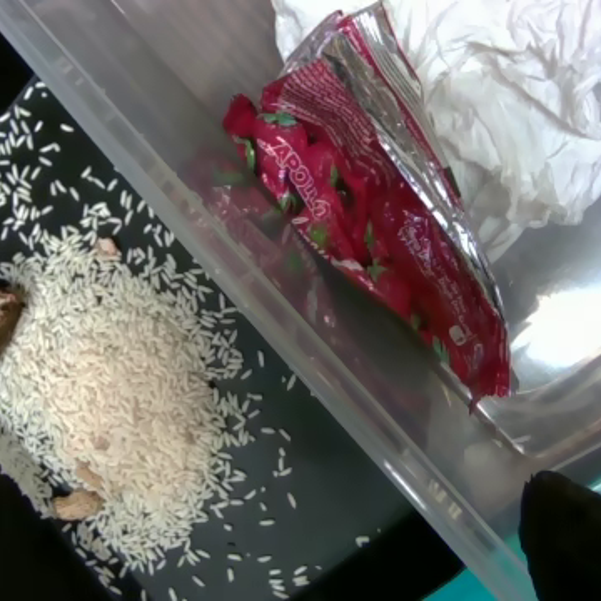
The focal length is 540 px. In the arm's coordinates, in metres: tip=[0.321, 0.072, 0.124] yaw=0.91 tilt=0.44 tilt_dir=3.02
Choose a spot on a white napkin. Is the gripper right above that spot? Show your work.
White napkin: at (551, 77)
Going straight down, the gripper lands at: (338, 362)
Gap right in the picture ≈ 0.066 m
Gap up in the picture ≈ 0.097 m
Picture right, in the arm's axes = (cos(yaw), sin(yaw)) = (cos(0.91), sin(0.91)) = (0.614, 0.790)
Picture up, in the arm's axes = (-sin(yaw), cos(yaw)) = (-0.790, 0.614)
Move = gap right × picture right + gap up × picture up = 0.066 × (0.614, 0.790) + 0.097 × (-0.790, 0.614) = (-0.036, 0.112) m
Goal = tip + move = (0.321, 0.072) + (-0.036, 0.112) = (0.285, 0.184) m
Distance to move = √((-0.036)² + 0.112²) = 0.118 m
Lined up (within 0.02 m)? 0.118 ≥ 0.02, so no
